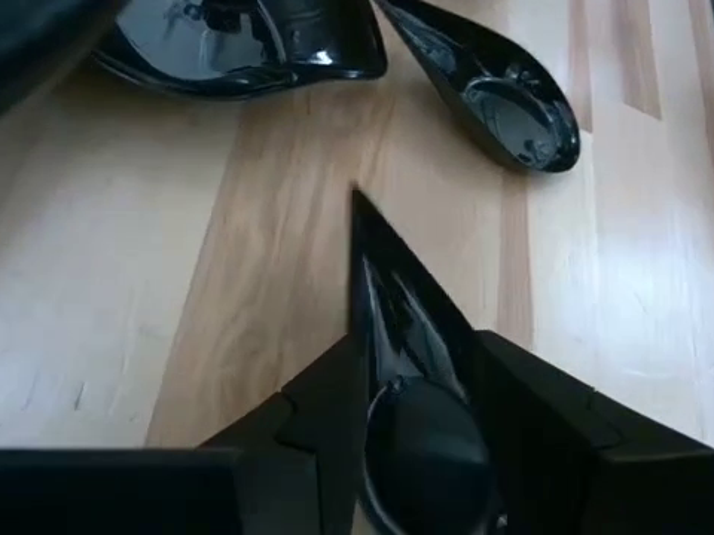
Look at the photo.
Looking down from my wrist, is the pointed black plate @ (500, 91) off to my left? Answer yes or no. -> no
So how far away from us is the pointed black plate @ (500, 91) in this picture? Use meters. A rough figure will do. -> 0.16
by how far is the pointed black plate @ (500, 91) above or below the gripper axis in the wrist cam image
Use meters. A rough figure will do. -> 0.06 up
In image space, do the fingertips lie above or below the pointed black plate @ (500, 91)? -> below
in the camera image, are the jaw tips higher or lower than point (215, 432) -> higher
